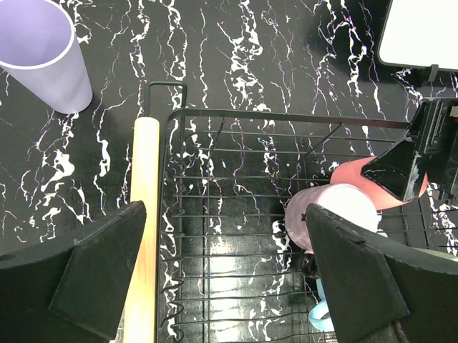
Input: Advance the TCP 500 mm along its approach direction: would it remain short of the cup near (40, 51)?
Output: No.
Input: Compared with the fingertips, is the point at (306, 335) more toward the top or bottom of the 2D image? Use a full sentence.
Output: The point at (306, 335) is nearer the bottom of the 2D image than the fingertips.
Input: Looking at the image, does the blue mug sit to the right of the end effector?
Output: Yes.
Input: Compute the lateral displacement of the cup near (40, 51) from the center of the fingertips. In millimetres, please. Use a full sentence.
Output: I need to move sideways to line up with the cup near (40, 51), and the move is 234 mm to the left.
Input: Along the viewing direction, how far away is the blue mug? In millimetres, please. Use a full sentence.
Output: In camera coordinates, the blue mug has a depth of 333 mm.
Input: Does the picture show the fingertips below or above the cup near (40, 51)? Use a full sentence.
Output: The fingertips appear below the cup near (40, 51) in the picture.
